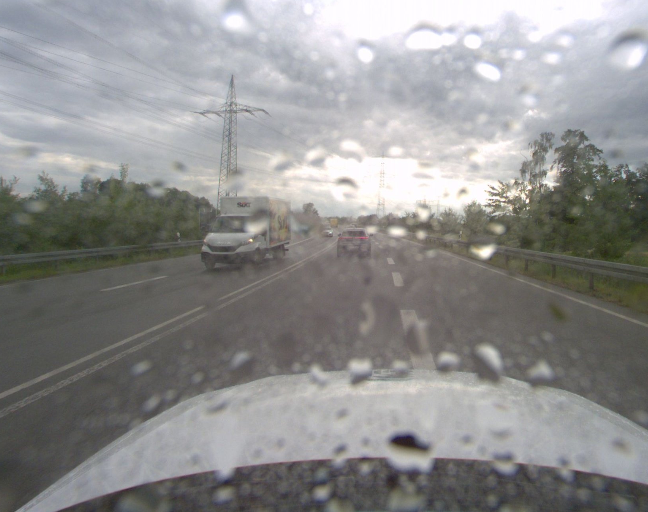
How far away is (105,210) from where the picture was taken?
2530 cm

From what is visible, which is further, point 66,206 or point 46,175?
point 46,175

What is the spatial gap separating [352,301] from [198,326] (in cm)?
292

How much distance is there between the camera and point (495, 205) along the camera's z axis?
27.0m

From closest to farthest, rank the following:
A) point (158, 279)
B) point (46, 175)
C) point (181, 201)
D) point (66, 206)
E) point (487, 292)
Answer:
point (487, 292) → point (158, 279) → point (66, 206) → point (46, 175) → point (181, 201)

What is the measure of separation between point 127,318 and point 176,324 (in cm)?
125

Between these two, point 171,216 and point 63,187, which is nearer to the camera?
point 63,187

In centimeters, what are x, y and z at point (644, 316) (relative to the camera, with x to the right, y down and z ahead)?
(520, 99, 564)

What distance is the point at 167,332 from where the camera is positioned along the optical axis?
6.24 metres

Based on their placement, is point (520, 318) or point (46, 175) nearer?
point (520, 318)

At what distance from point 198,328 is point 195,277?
7.26 meters

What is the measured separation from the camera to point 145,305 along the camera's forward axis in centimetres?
847

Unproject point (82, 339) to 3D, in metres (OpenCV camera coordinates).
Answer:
(-3.37, 1.14, 6.13)

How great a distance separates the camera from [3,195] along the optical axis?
20322mm

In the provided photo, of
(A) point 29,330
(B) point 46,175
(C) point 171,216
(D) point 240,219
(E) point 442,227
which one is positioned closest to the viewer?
(A) point 29,330

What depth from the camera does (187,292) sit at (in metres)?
10.2

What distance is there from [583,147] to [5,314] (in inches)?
2381

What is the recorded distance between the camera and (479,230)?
119ft

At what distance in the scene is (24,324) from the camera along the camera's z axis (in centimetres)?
723

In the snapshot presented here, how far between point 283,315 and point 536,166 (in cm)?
5502

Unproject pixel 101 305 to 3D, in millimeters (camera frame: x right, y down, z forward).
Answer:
(-4446, 965, 8693)

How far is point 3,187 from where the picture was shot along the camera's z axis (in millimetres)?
20428

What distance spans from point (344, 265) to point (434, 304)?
828 centimetres
